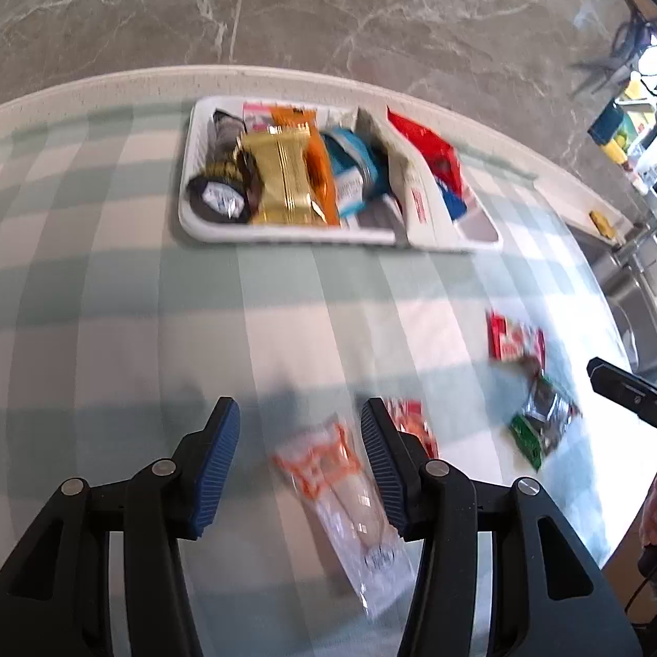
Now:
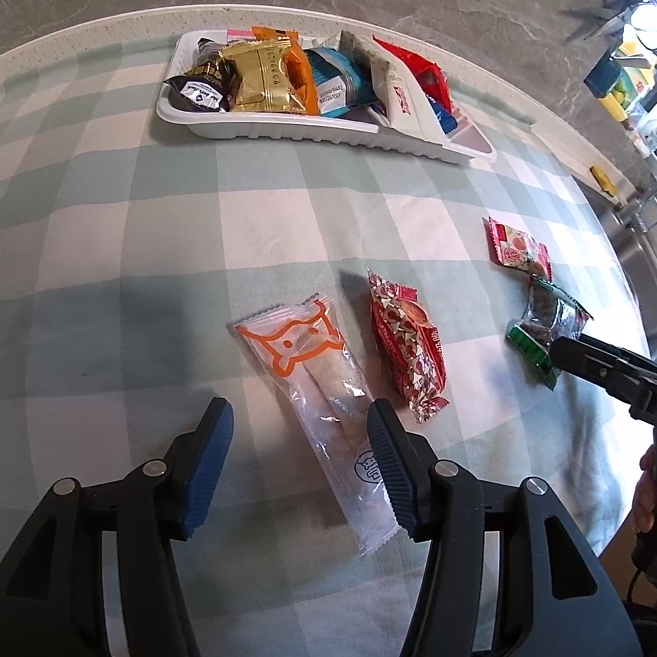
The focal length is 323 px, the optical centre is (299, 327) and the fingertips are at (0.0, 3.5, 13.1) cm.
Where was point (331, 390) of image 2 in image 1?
[348, 506]
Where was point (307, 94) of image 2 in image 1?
[327, 196]
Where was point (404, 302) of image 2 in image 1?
[409, 416]
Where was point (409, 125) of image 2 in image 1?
[425, 234]
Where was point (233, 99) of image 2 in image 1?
[254, 199]
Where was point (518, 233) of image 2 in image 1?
[517, 323]
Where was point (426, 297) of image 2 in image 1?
[428, 407]
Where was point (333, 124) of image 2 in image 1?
[351, 235]
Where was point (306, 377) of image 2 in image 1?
[329, 498]
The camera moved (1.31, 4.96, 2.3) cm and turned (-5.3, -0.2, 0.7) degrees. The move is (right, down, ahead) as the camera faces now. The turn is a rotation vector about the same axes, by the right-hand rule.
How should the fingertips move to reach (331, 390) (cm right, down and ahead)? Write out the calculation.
Match in image 1: (348, 506)
Lens distortion: too large to triangulate
Depth ≈ 12.7 cm
Right of the camera = (x - centre x) · depth / focal length = (331 - 299) · 12.7 / 323 = 1.3 cm
Down from the camera = (y - centre y) · depth / focal length = (390 - 327) · 12.7 / 323 = 2.5 cm
From the fingertips = (right, down, depth) - fingertips = (1.3, 2.5, 12.7) - (0.0, 3.5, 13.1) = (1.3, -1.0, -0.4) cm
Between the fingers? maybe
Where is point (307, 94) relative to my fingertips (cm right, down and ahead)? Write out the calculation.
Match in image 1: (327, 196)
Lens distortion: too large to triangulate
Depth ≈ 18.5 cm
Right of the camera ≈ 0.6 cm
Down from the camera ≈ -16.5 cm
From the fingertips = (right, down, depth) - fingertips = (0.6, -16.5, 18.5) - (0.0, 3.5, 13.1) = (0.6, -20.0, 5.4) cm
Between the fingers? no
